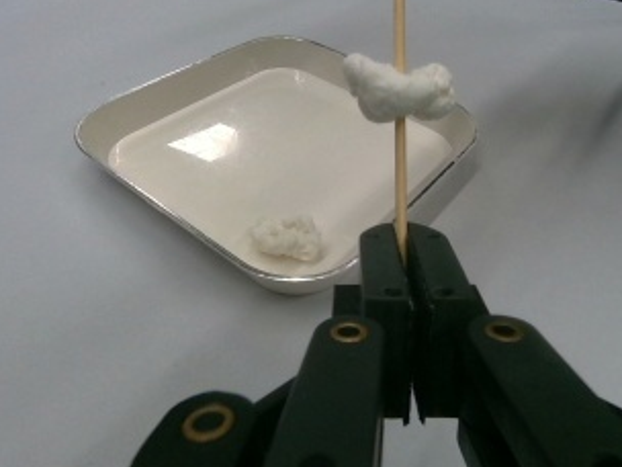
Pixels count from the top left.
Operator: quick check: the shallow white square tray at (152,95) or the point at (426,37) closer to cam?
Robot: The shallow white square tray at (152,95)
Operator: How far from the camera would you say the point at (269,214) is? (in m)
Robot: About 0.20 metres
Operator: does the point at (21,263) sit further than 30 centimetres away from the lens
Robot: Nope
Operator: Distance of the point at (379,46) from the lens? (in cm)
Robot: About 32 centimetres
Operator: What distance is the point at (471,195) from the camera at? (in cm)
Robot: About 21 centimetres
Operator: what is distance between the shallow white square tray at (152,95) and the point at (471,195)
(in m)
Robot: About 0.17 metres
